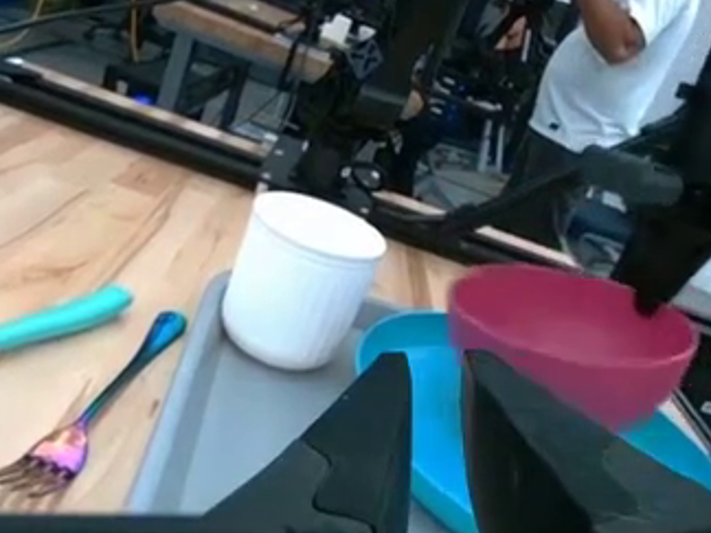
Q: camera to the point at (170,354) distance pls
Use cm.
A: Depth: 43.1 centimetres.
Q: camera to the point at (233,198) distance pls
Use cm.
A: Depth: 71.2 centimetres.
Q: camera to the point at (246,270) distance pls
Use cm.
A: Depth: 44.2 centimetres.
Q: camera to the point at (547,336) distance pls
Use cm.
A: Depth: 49.0 centimetres.
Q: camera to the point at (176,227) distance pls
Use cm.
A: Depth: 60.4 centimetres.
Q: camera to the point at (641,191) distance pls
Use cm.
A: Depth: 39.3 centimetres.
